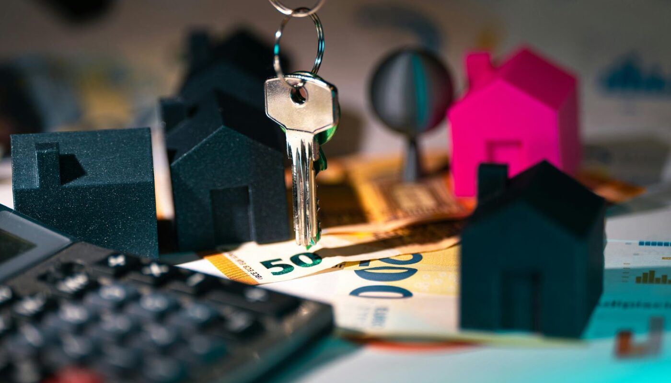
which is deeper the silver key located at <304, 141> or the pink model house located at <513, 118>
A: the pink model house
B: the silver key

A

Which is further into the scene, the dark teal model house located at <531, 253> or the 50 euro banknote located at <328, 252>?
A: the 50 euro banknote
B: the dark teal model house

A

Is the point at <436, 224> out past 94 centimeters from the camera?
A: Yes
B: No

B

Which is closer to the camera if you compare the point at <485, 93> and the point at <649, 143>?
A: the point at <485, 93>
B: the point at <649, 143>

A

